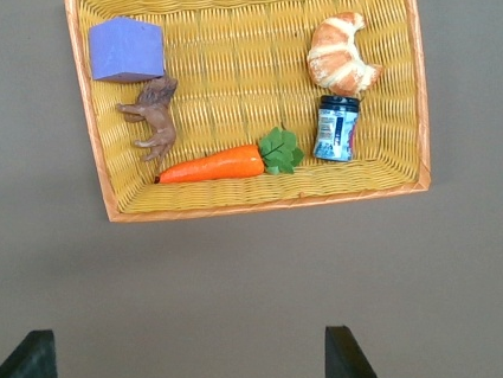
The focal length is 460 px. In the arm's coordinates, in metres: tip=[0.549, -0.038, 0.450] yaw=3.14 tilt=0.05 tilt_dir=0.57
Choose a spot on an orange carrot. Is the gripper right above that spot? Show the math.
Orange carrot: pixel (210, 162)
Spot straight below the gripper: (225, 167)
Error right in the image: about -0.019 m
Error up in the image: about 0.005 m
Image right, in the arm's axes = (cos(yaw), sin(yaw)) = (cos(3.14), sin(3.14)) = (-1.000, 0.002)
Image up, in the arm's axes = (-sin(yaw), cos(yaw)) = (-0.002, -1.000)
Move = error right * image right + error up * image up = -0.019 * (-1.000, 0.002) + 0.005 * (-0.002, -1.000) = (0.019, -0.005) m
Target = tip + move = (0.549, -0.038) + (0.019, -0.005) = (0.568, -0.043) m
Length of the move = sqrt(0.019^2 + (-0.005)^2) = 0.01965 m
Lined up (within 0.02 m)? 0.01965 < 0.02, so yes
